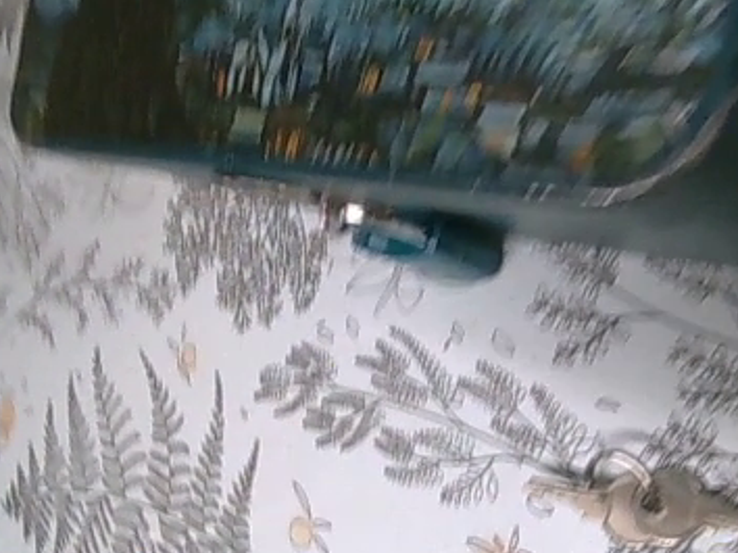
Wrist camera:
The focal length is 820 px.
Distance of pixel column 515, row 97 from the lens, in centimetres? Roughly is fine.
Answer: 10 cm.
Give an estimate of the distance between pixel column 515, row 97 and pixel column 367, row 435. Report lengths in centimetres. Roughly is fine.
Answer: 13 cm.
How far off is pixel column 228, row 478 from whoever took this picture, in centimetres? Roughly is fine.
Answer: 24 cm.
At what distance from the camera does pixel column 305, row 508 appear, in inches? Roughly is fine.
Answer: 9 in.
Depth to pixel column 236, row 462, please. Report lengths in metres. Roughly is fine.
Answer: 0.24 m.
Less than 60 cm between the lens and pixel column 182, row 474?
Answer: Yes.
